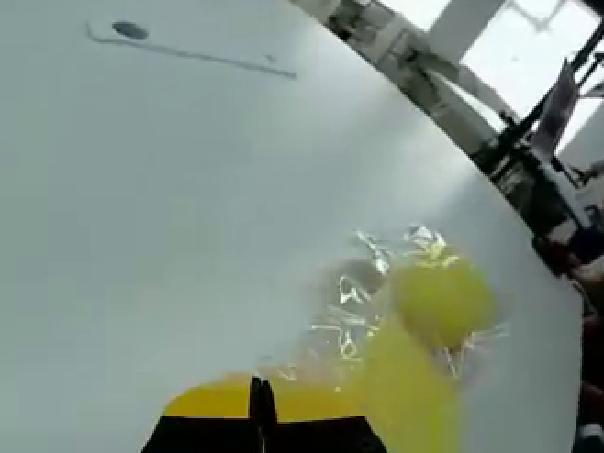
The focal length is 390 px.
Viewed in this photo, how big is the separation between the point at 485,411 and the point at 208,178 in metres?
0.267

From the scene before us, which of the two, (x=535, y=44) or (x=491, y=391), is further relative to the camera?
(x=535, y=44)

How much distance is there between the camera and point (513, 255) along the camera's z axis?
20.86 inches

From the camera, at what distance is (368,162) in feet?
1.413

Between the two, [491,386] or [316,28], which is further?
[316,28]

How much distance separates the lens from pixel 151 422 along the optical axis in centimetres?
12.9

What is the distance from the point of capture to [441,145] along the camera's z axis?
2.368 ft

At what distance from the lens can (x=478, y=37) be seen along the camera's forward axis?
13.586 ft

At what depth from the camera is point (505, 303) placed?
0.397 metres

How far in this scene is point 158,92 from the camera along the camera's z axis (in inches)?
11.29

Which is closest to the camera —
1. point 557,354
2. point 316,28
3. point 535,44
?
point 557,354

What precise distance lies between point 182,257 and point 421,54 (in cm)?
507.3

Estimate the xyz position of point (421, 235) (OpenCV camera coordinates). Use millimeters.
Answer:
(120, 10, 378)

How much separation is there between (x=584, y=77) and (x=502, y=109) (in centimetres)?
301.6

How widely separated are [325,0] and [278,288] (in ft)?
15.626

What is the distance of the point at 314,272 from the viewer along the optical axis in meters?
0.249

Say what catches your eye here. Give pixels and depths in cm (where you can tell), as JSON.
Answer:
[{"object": "round block", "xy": [441, 298], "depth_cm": 25.4}, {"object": "square block", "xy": [401, 398]}]

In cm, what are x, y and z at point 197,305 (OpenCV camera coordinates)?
(-5.0, 3.9, 18.0)
